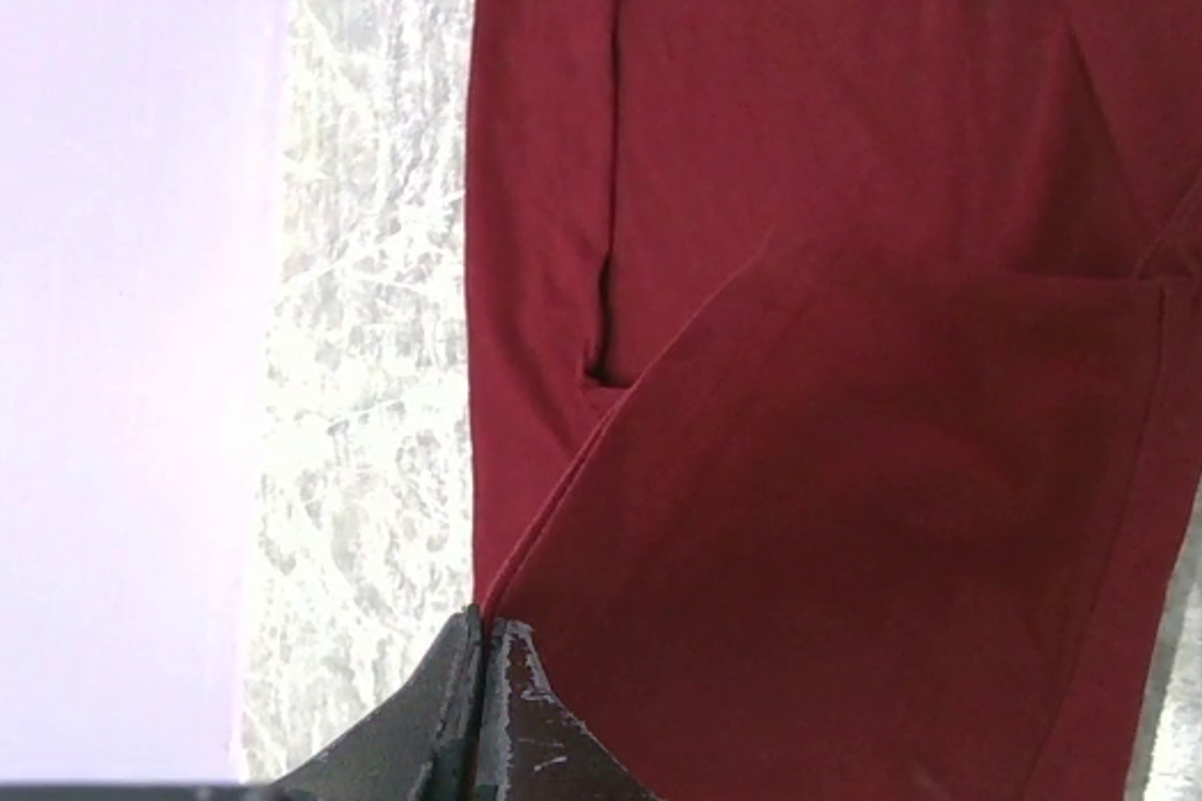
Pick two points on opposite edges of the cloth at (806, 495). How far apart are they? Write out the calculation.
Actual size ≈ 30.3 cm
Opposite edges: (475, 495), (1191, 495)
Size in pixels = 1191 − 475 = 716 px
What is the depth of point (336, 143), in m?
0.577
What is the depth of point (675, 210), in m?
0.386
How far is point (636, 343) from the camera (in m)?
0.400
